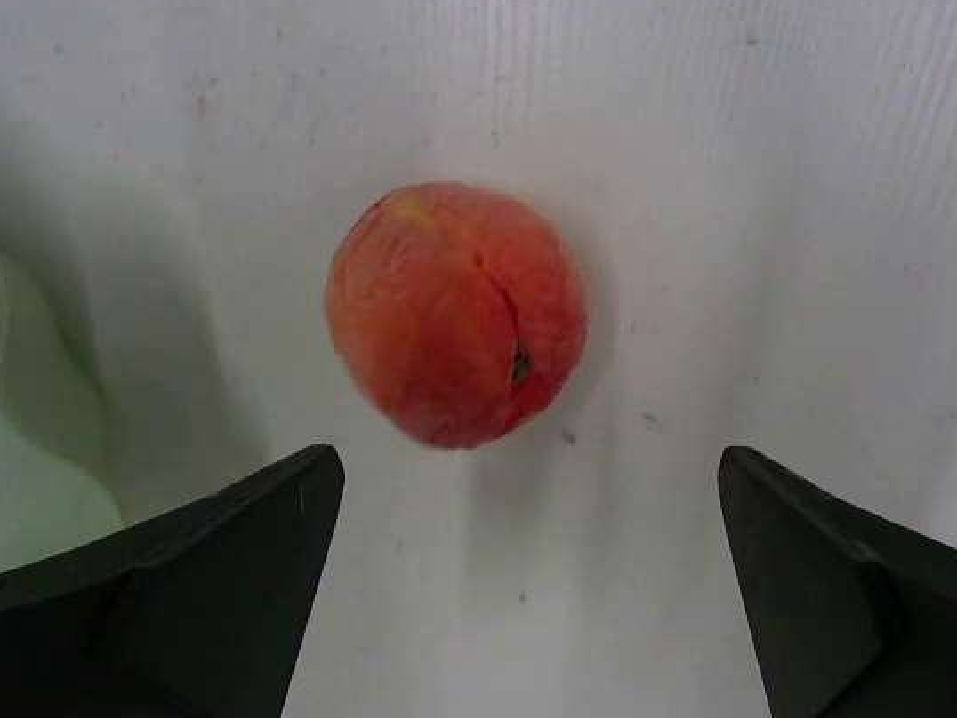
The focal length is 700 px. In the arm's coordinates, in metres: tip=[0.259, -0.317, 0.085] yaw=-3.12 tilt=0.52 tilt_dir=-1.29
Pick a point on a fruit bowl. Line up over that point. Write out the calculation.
Fruit bowl: pixel (29, 466)
Going straight down, the gripper lands at: (546, 412)
Offset right in the picture ~ -0.126 m
Offset up in the picture ~ -0.010 m
Picture right, in the arm's axes = (cos(yaw), sin(yaw)) = (cos(-3.12), sin(-3.12)) = (-1.000, -0.022)
Picture up, in the arm's axes = (-sin(yaw), cos(yaw)) = (0.022, -1.000)
Move = offset right * picture right + offset up * picture up = -0.126 * (-1.000, -0.022) + (-0.010) * (0.022, -1.000) = (0.126, 0.013) m
New position = tip + move = (0.259, -0.317) + (0.126, 0.013) = (0.385, -0.304) m
Distance to move = sqrt(0.126**2 + 0.013**2) = 0.127 m
Lined up before the move (within 0.02 m)? 0.127 >= 0.02, so no
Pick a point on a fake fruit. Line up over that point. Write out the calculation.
Fake fruit: pixel (458, 315)
Going straight down, the gripper lands at: (546, 412)
Offset right in the picture ~ -0.015 m
Offset up in the picture ~ 0.030 m
Picture right, in the arm's axes = (cos(yaw), sin(yaw)) = (cos(-3.12), sin(-3.12)) = (-1.000, -0.022)
Picture up, in the arm's axes = (-sin(yaw), cos(yaw)) = (0.022, -1.000)
Move = offset right * picture right + offset up * picture up = -0.015 * (-1.000, -0.022) + 0.030 * (0.022, -1.000) = (0.016, -0.030) m
New position = tip + move = (0.259, -0.317) + (0.016, -0.030) = (0.275, -0.347) m
Distance to move = sqrt(0.016**2 + (-0.030)**2) = 0.034 m
Lined up before the move (within 0.02 m)? 0.034 >= 0.02, so no
